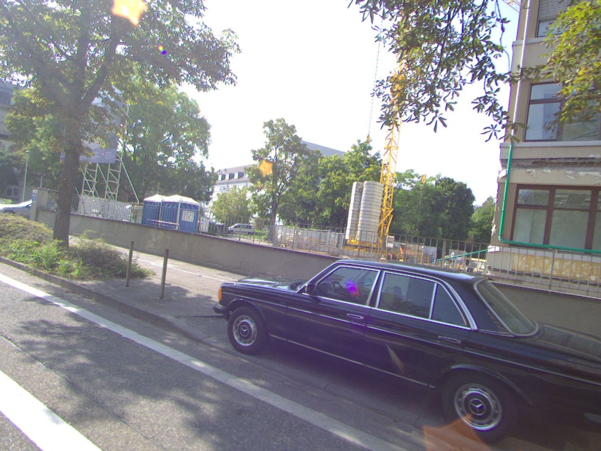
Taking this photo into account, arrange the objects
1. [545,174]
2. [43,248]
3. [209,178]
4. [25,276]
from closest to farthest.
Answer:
[25,276], [43,248], [545,174], [209,178]

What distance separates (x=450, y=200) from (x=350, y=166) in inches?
1333

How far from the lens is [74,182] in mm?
9554

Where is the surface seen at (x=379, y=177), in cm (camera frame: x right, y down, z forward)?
(807, -466, 3832)

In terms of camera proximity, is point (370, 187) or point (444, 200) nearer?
point (370, 187)

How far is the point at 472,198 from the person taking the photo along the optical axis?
68.1 m

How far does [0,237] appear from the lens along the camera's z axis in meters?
10.3

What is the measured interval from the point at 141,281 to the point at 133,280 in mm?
178

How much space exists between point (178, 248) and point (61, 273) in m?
5.30

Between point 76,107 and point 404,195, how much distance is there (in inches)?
2324

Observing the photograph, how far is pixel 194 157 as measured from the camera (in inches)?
1736

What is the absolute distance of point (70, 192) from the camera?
31.2 feet

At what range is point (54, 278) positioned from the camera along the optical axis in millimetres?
7507

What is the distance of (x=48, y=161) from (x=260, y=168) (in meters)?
20.5

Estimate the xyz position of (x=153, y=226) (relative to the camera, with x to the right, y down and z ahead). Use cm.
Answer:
(-618, 3, 1547)

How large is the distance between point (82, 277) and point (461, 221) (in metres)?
67.9

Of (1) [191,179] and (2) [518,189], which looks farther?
(1) [191,179]

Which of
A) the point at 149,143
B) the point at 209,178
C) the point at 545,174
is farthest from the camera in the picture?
the point at 209,178

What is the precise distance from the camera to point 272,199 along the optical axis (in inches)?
1834

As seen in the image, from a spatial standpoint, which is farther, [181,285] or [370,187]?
[370,187]

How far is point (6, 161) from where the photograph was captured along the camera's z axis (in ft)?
120

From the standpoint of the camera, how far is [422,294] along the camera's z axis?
16.4 ft

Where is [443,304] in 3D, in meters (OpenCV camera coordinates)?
(1.92, 1.02, 5.02)
